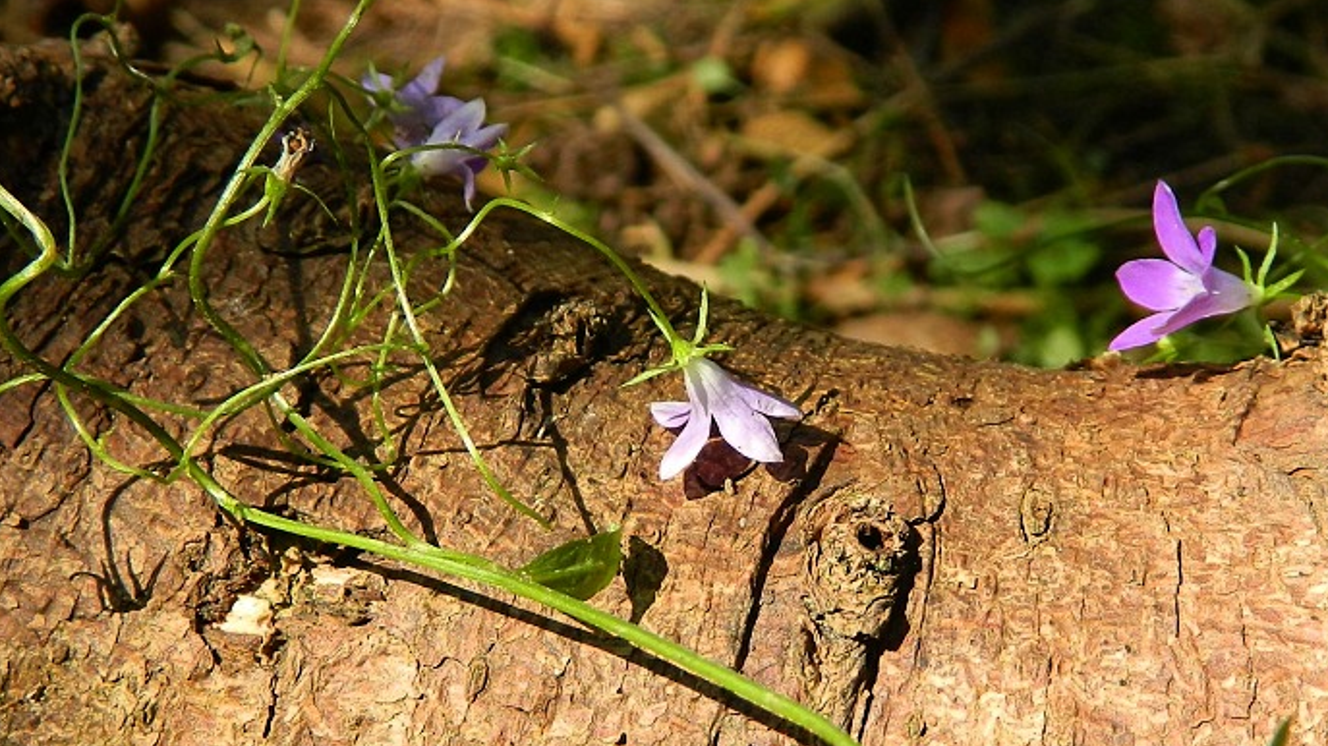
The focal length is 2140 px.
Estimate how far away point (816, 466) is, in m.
0.302
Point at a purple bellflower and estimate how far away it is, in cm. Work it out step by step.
Pixel: (1178, 279)
Endpoints: (1156, 343), (1172, 190)
Span in pixels = sqrt((1172 - 1156)^2 + (343 - 190)^2) = 154 px
Actual span ≈ 2.3 cm
Depth = focal length * actual span / span in pixels = 2140 * 2.3 / 154 = 32.0 cm
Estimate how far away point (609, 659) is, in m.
0.286
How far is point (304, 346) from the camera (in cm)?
31.2
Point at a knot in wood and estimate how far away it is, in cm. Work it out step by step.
Pixel: (861, 567)
Endpoints: (839, 634), (878, 499)
Span in pixels = sqrt((878 - 839)^2 + (634 - 499)^2) = 141 px
Actual span ≈ 1.9 cm
Depth = focal length * actual span / span in pixels = 2140 * 1.9 / 141 = 28.8 cm
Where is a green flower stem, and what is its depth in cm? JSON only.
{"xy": [731, 687], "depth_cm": 27.4}
